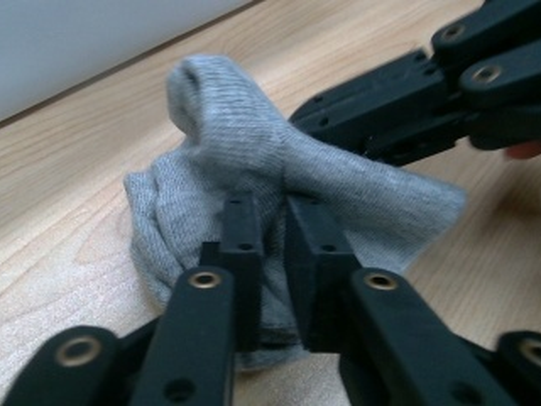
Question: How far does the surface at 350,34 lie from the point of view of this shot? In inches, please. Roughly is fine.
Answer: Roughly 9 in.

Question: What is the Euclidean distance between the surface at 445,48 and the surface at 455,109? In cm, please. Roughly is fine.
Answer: Roughly 2 cm.

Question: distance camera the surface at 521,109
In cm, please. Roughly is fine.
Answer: Roughly 8 cm.

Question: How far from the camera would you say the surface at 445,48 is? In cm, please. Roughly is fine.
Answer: Roughly 10 cm.

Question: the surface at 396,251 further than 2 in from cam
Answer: Yes.

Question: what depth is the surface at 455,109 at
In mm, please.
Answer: Roughly 94 mm.

